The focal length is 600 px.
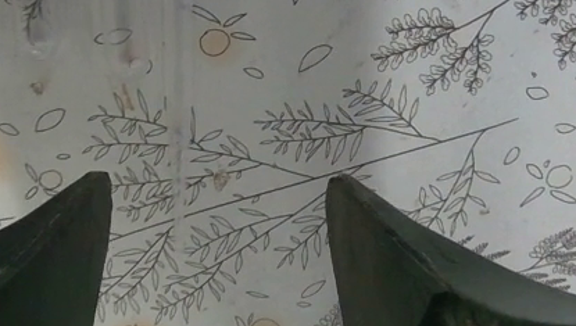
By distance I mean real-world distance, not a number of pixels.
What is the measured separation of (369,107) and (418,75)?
0.017 meters

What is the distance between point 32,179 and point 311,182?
85mm

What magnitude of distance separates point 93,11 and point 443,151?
0.371 feet

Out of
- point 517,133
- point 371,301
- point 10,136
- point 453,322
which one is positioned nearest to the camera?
point 453,322

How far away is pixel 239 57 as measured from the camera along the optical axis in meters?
0.173

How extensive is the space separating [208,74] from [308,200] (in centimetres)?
5.1

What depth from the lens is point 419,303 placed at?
8.3 centimetres

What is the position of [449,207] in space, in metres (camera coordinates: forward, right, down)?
(0.198, 0.050, 0.014)

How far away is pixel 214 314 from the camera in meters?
0.200

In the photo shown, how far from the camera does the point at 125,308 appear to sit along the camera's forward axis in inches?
7.67

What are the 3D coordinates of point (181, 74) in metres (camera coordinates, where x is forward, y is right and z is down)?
(0.172, -0.031, -0.026)

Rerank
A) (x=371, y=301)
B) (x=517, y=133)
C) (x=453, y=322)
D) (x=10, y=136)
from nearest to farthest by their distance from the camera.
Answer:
(x=453, y=322) < (x=371, y=301) < (x=10, y=136) < (x=517, y=133)

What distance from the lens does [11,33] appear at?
0.161m

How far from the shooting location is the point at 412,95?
0.184 meters

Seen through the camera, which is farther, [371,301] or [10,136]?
[10,136]

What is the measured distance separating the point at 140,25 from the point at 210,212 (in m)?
0.061

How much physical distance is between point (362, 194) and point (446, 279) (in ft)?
0.145

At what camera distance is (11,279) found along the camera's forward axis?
80mm

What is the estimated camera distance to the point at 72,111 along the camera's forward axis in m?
0.171

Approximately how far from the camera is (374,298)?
0.107m

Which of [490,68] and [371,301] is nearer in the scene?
[371,301]

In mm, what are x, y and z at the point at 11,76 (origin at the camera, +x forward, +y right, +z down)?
(165, -80, -25)

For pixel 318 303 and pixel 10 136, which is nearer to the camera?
pixel 10 136
